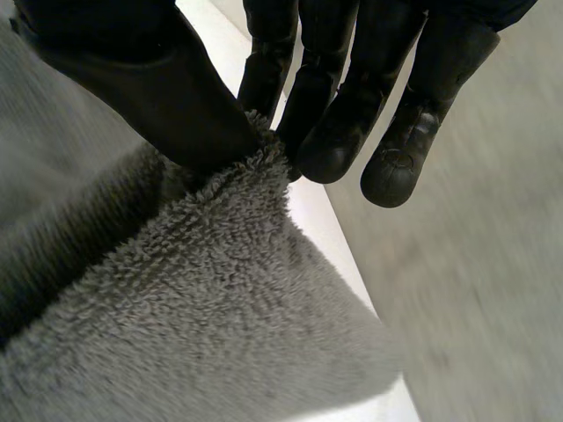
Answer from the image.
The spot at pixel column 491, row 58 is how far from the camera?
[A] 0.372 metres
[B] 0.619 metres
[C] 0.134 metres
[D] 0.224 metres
B
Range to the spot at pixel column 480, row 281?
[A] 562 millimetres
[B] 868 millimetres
A
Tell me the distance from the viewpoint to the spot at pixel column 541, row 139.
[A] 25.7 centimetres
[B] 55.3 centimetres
B
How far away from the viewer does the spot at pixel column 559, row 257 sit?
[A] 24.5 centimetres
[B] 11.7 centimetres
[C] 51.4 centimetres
C
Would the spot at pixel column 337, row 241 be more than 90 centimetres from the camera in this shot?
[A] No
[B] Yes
A
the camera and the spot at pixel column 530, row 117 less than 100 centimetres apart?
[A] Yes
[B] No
A
